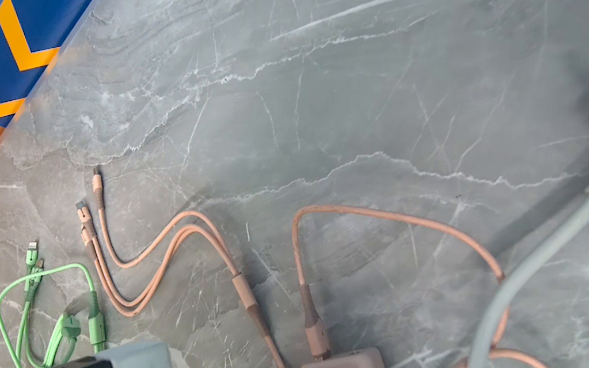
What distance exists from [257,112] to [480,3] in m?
0.144

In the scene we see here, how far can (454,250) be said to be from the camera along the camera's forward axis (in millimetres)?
207

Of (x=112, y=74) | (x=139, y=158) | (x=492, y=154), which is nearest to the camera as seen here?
(x=492, y=154)

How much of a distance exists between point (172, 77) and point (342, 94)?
0.155 meters

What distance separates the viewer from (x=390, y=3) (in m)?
0.243

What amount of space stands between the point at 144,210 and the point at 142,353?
0.205 meters

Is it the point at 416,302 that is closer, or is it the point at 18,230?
the point at 416,302

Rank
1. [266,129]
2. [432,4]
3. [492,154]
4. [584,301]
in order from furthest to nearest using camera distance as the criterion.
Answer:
[266,129] → [432,4] → [492,154] → [584,301]

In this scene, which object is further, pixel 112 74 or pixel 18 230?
pixel 18 230

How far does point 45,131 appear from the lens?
1.319ft

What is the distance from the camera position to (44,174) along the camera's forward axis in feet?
1.287

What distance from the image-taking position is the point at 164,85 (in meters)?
0.324

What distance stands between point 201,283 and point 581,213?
22.2 centimetres

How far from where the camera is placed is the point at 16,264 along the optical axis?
0.395 meters

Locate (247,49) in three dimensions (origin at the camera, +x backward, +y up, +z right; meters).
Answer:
(-0.289, 0.093, -0.036)

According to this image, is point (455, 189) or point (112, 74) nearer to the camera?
point (455, 189)

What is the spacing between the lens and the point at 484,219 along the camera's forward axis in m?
0.203

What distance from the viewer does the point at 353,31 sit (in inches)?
9.91

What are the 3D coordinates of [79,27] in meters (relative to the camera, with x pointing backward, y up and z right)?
(-0.402, 0.157, -0.232)

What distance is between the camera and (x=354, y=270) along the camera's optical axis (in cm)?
22.8

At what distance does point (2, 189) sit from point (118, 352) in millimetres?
419

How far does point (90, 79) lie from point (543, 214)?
38.7 centimetres

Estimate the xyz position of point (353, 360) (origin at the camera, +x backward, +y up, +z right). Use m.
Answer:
(-0.196, -0.083, 0.029)
